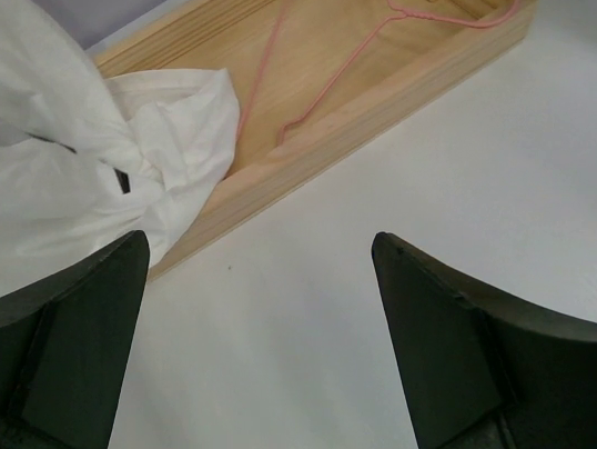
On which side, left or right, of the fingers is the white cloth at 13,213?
Left

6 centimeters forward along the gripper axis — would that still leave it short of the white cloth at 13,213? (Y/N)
Y

